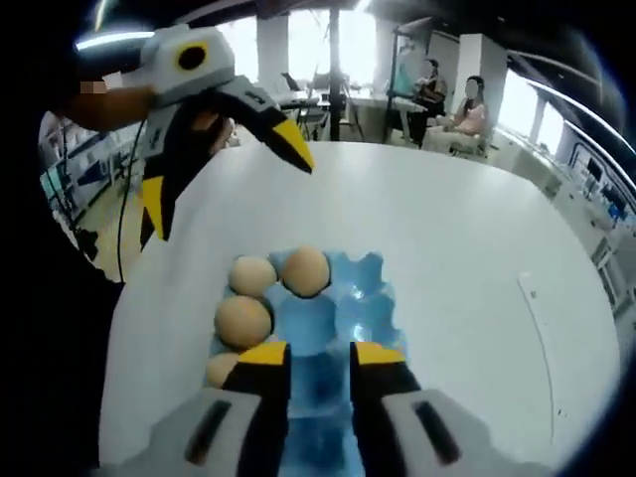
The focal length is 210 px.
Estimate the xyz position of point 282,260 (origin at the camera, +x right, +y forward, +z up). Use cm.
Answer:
(-3.5, 19.0, -1.5)

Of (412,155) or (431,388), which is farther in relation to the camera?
(412,155)

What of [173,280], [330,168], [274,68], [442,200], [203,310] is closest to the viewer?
[203,310]

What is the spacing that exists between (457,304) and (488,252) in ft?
0.410

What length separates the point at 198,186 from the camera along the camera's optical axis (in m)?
0.363

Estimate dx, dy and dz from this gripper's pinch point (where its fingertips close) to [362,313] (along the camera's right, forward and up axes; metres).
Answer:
(0.023, 0.038, -0.002)

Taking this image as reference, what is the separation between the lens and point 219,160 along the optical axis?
17.80 inches

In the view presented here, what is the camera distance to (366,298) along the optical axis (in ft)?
0.563

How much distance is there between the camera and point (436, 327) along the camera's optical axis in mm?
171

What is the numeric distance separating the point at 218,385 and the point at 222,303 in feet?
0.193

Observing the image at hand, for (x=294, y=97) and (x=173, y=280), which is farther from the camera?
(x=294, y=97)

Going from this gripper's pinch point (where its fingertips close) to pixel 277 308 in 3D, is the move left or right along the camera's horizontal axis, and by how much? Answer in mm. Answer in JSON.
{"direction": "left", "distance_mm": 44}

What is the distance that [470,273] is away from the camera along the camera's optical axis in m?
0.214

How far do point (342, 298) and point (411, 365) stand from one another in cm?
8.9

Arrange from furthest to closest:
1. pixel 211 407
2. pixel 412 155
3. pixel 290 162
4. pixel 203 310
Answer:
pixel 412 155
pixel 203 310
pixel 290 162
pixel 211 407

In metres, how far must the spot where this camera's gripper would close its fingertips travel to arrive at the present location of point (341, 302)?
0.032

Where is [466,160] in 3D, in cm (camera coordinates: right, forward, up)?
(46.8, 51.2, 26.9)

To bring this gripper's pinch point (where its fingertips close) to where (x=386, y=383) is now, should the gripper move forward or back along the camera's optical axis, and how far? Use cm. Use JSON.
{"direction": "back", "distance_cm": 6.3}

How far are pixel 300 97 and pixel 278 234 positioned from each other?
0.440 meters

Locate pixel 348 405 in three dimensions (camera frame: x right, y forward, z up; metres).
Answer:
(0.017, 0.101, -0.101)

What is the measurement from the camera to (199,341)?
16.0 cm

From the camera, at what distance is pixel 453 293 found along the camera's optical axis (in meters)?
0.196

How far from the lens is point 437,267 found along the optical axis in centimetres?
22.3

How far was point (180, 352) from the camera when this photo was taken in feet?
0.486

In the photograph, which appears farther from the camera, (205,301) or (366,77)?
(366,77)

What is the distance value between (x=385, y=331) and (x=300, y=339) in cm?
6.5

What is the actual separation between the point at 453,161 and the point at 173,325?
70.3 cm
